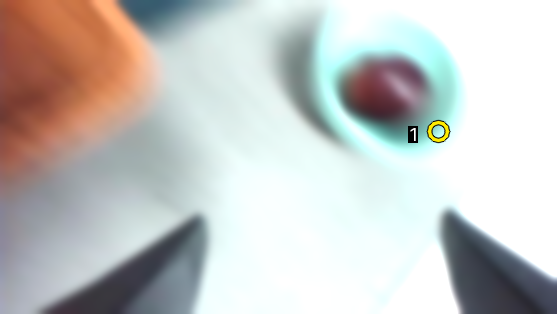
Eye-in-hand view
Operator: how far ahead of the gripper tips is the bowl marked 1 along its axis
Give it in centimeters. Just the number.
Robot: 21.4
